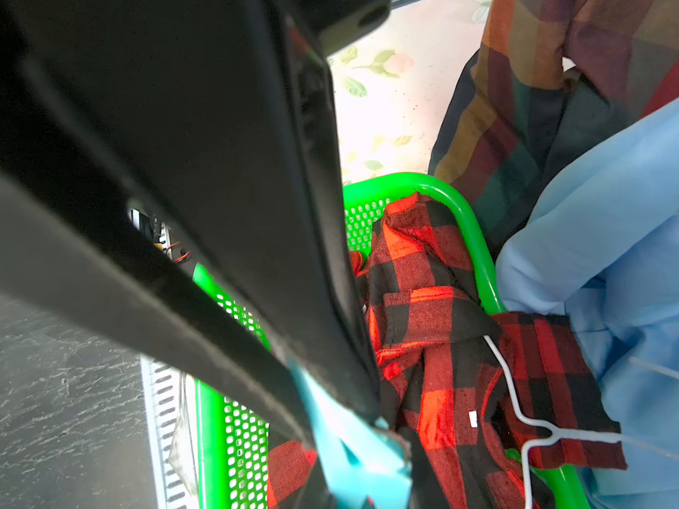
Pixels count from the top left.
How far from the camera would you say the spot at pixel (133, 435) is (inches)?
~14.5 inches

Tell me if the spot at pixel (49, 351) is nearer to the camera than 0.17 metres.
no

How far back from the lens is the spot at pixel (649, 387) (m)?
~0.241 metres

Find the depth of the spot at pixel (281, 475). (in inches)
~11.0 inches

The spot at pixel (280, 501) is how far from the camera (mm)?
~270 millimetres

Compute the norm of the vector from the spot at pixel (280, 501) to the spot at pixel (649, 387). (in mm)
~302 millimetres

